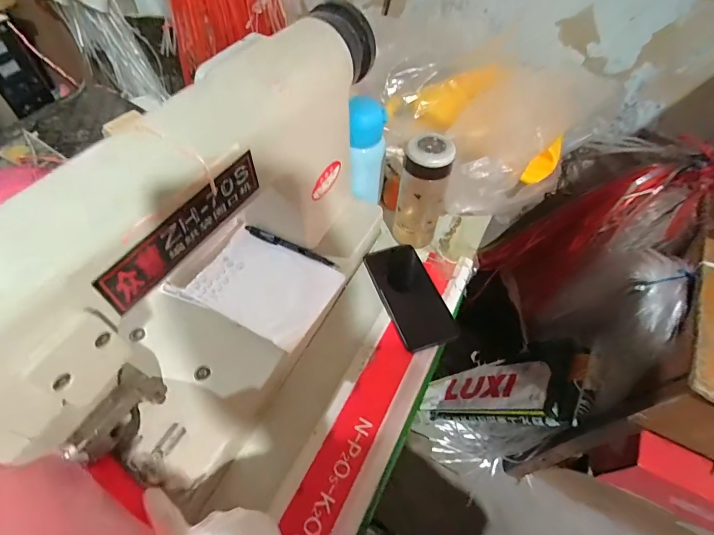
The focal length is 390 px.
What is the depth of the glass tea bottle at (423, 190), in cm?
56.4
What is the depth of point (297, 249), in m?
0.530
